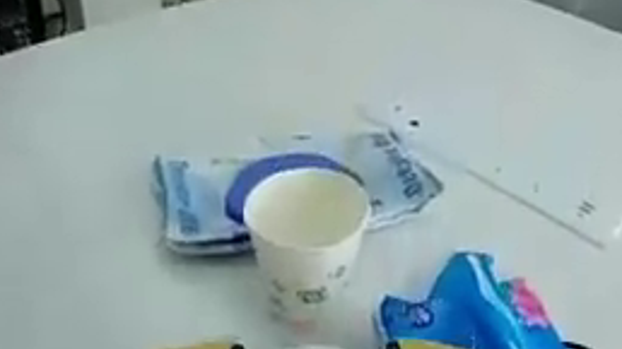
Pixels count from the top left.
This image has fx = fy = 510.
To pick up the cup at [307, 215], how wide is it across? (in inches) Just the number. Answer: 2
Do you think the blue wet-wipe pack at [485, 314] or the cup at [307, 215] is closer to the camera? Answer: blue wet-wipe pack
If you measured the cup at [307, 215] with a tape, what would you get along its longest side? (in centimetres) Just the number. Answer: 10
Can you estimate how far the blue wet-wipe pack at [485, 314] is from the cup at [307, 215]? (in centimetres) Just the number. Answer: 13
